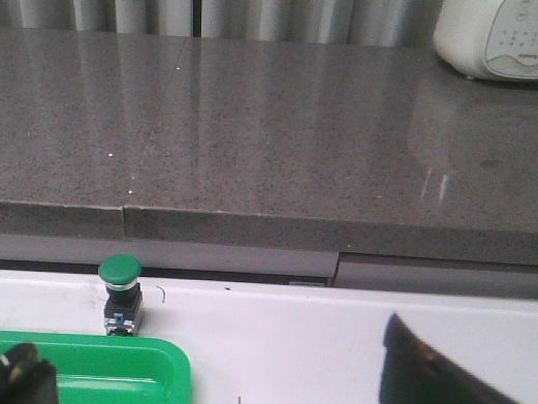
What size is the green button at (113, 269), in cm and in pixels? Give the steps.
Physical size ≈ 3.8 cm
Edge pixels: (98, 269), (140, 269)
Size in the image = 140 − 98 = 42 px
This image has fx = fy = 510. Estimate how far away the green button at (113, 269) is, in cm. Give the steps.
Distance = focal length × physical size ÷ size in the image = 510 × 3.8 ÷ 42 = 46.1 cm
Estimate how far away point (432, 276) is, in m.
0.545
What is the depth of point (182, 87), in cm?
77.9
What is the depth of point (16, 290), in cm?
54.2
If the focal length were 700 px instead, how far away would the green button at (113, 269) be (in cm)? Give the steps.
Distance = focal length × physical size ÷ size in the image = 700 × 3.8 ÷ 42 = 63.3 cm
